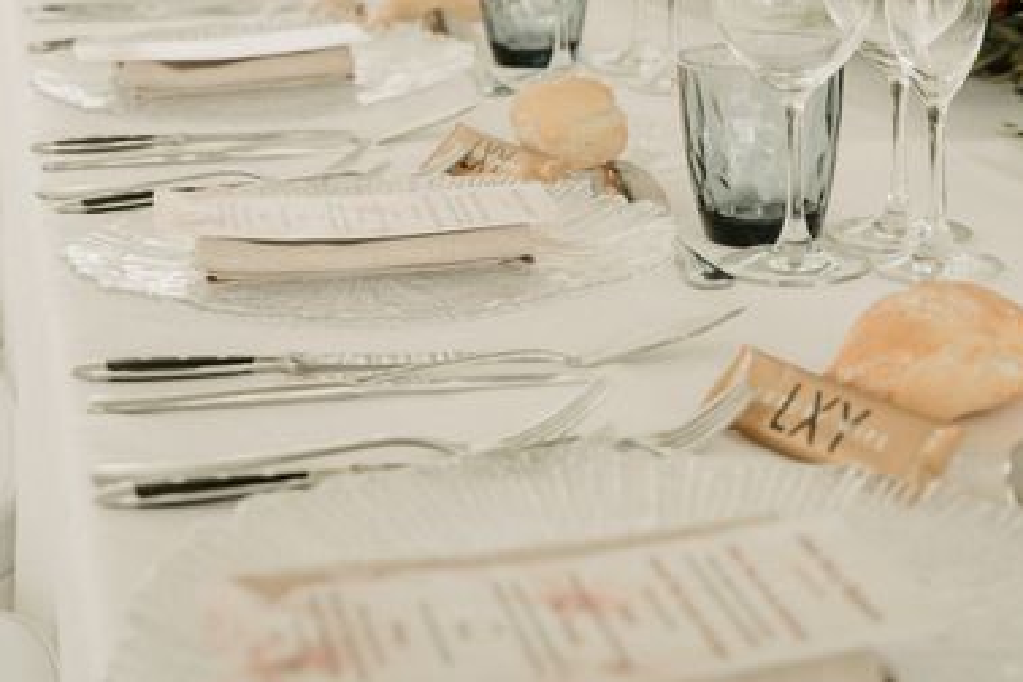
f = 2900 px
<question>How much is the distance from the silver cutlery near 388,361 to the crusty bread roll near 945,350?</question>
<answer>20.5 centimetres</answer>
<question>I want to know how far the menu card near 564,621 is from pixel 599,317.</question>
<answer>33.3 centimetres</answer>
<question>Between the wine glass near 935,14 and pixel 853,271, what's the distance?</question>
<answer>11.2 centimetres</answer>
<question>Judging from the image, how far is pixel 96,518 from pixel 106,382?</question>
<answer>11.7 centimetres</answer>
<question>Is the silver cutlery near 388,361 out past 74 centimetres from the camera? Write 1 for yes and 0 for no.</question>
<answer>1</answer>
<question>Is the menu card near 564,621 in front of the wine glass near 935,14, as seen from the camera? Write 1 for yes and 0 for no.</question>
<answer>1</answer>
